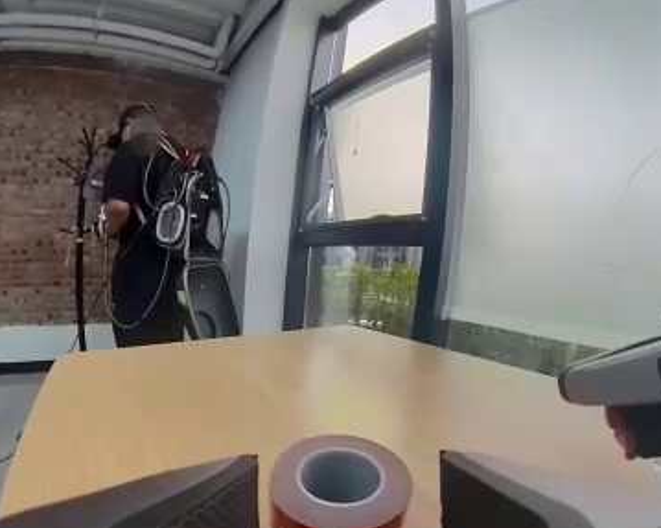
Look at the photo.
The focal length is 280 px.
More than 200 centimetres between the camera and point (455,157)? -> no
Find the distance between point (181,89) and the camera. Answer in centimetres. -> roughly 220.7 centimetres
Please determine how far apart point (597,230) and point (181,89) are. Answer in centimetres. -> roughly 299.4 centimetres
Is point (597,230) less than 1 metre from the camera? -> yes
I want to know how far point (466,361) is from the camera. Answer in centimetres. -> roughly 43.4 centimetres
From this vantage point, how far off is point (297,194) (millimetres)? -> roughly 1631 millimetres
